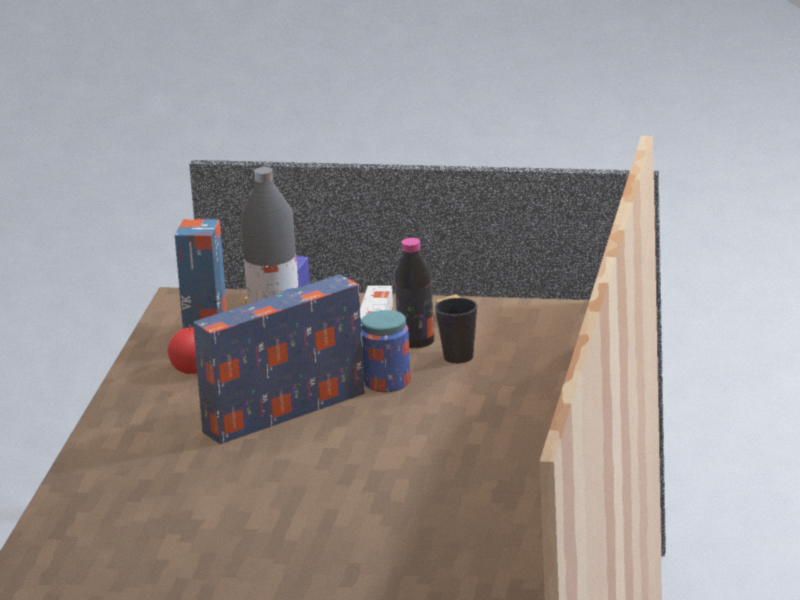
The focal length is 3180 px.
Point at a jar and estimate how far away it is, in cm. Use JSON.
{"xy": [385, 351], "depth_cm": 520.3}
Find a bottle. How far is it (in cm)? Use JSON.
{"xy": [268, 240], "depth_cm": 532.9}
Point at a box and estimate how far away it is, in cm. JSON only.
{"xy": [279, 358], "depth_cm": 511.3}
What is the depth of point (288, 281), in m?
5.37
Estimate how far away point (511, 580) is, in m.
4.66
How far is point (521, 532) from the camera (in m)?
4.79
